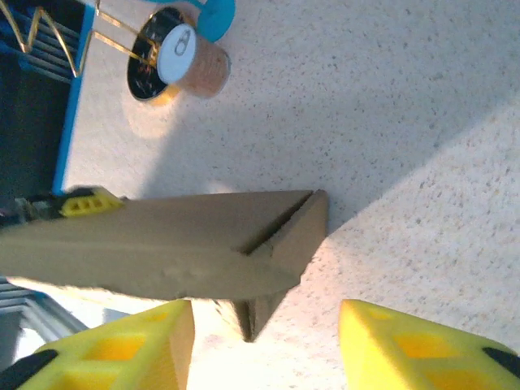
**Q: in the gripper's frame, how should the end effector translate to align with the small can seen at (192, 62)? (Unit: centimeters) Reply in plain English.**
In the plane at right angles to the fingers, the tool must move to align with the small can seen at (192, 62) by 8.7 cm left and 5.0 cm up.

**The cardboard seen at (236, 251) — left of the gripper or not? Reply YES or NO.**
YES

**From the fingertips, how far forward (along the gripper axis) is the cardboard seen at (236, 251)? (Unit: centimeters) Reply in plain English.**
Only counting the approach direction, the cardboard seen at (236, 251) is forward of the fingertip plane by 7.8 cm.

**Measured only along the gripper's pointing direction, how far away from the fingertips is the small can seen at (192, 62)? (Unit: centimeters) Reply in plain English.**
To be level with the small can seen at (192, 62), the gripper must still advance 34.8 cm.

